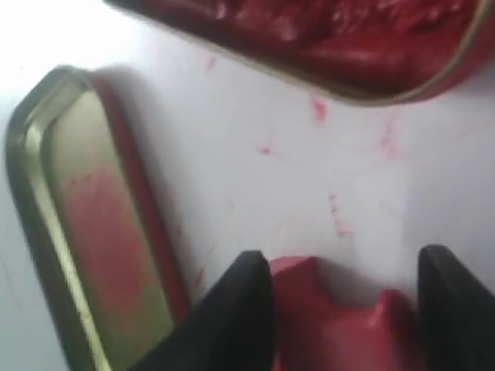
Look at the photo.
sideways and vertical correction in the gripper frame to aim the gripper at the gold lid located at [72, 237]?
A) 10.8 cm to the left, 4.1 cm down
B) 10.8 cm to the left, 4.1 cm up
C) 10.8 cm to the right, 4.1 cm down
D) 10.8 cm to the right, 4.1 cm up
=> A) 10.8 cm to the left, 4.1 cm down
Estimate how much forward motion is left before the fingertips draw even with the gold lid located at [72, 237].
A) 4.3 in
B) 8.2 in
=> A) 4.3 in
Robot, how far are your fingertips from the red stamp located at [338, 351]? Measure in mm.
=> 9 mm
